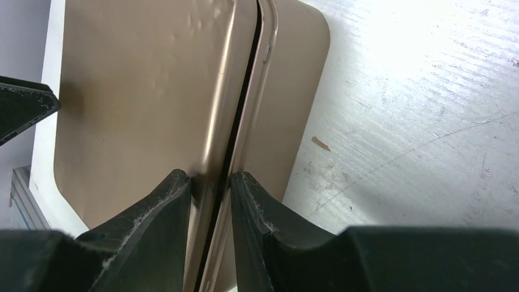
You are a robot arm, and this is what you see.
How far must the fingertips go to be at the lid seen at (159, 28)? Answer in millimeters.
Roughly 76 millimetres.

